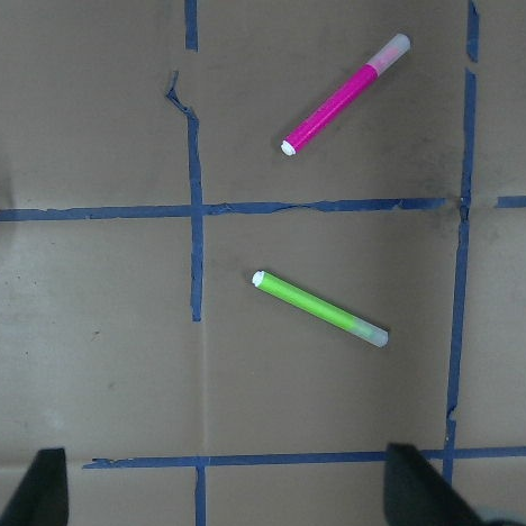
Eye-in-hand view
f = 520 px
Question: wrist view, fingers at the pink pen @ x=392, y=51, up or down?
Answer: Up

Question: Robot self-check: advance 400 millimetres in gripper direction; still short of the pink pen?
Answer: Nope

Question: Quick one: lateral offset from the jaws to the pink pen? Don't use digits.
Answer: Right one hundred sixty millimetres

